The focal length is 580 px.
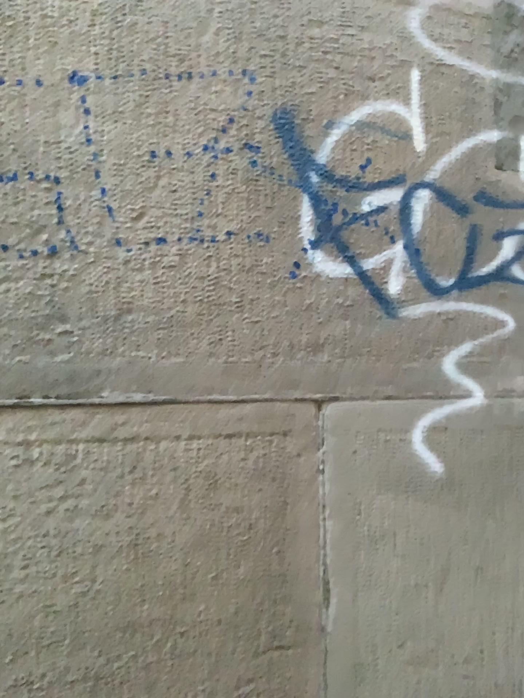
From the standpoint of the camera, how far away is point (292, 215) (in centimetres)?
114

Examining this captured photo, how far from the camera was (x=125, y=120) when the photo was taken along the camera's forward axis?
1.07 meters

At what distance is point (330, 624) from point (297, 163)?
913 millimetres

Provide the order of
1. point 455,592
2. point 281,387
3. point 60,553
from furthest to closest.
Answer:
1. point 455,592
2. point 281,387
3. point 60,553

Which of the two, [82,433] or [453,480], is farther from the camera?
[453,480]

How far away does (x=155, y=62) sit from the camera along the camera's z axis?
108 cm

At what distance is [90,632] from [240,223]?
793 millimetres

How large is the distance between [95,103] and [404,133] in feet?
2.04

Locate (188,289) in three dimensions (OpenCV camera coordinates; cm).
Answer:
(-14, -10, 108)

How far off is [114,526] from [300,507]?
352 millimetres

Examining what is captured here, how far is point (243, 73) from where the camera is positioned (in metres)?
1.13

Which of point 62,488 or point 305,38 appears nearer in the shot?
point 62,488

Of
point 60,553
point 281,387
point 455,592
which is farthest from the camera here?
point 455,592

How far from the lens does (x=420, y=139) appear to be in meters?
1.22

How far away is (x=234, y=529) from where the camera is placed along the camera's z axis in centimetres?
109

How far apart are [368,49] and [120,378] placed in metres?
0.84

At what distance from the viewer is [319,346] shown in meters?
1.15

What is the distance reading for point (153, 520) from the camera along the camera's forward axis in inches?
41.3

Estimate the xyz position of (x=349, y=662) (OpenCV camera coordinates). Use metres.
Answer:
(0.18, 0.64, 1.15)

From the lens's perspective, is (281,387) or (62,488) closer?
(62,488)

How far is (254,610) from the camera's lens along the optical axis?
3.59ft

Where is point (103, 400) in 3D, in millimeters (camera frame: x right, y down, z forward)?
(-284, 108, 1041)

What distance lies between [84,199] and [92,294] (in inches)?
6.9
